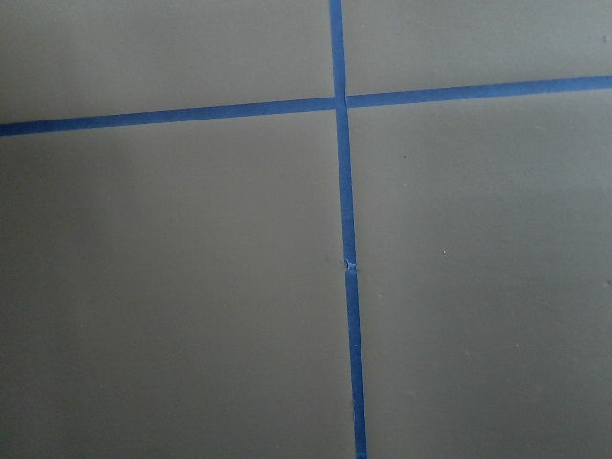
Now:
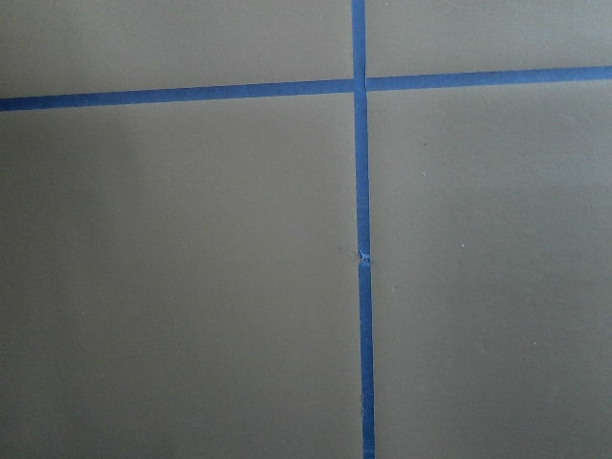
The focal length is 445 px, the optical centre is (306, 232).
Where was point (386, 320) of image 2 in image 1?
[374, 326]
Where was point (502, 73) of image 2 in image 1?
[475, 87]
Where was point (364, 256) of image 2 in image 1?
[350, 265]
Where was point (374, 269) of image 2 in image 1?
[360, 277]
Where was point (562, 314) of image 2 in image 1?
[543, 316]
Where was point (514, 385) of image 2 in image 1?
[500, 387]
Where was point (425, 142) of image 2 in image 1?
[404, 155]
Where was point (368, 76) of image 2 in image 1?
[348, 94]
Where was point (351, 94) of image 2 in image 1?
[333, 111]
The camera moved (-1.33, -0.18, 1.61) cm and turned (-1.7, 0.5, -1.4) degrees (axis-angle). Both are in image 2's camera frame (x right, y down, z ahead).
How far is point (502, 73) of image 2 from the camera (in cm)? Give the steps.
In image 1: (475, 87)
Lens distortion: small
With the camera's turn undone = (475, 87) rotated by (1.7, -0.5, 1.4) degrees = (476, 77)
Disparity in x = 476 - 502 = -26 px
Pixels from centre = 476 - 306 = 170 px
Depth = (focal length × move right - pixels from centre × move ahead) / disparity = (445 × (-1.33) - 170 × 1.61) / (-26) = (-591.85 - 273.7) / (-26) = -865.55 / (-26) = 33.3 cm
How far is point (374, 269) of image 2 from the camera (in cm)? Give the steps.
In image 1: (360, 277)
Lens distortion: small
With the camera's turn undone = (360, 277) rotated by (1.7, -0.5, 1.4) degrees = (355, 265)
Disparity in x = 355 - 374 = -19 px
Pixels from centre = 355 - 306 = 49 px
Depth = (focal length × move right - pixels from centre × move ahead) / disparity = (445 × (-1.33) - 49 × 1.61) / (-19) = (-591.85 - 78.89) / (-19) = -670.74 / (-19) = 35.3 cm
